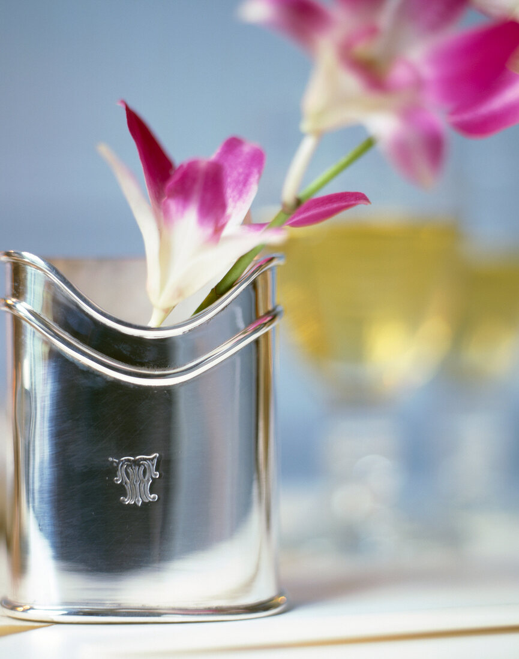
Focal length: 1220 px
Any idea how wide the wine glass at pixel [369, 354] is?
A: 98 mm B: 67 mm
B
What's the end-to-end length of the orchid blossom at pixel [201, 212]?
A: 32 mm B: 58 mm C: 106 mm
B
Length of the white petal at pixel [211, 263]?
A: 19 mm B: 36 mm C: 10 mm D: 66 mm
B
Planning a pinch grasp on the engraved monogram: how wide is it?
12 mm.
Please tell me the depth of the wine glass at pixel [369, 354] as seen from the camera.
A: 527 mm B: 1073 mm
A
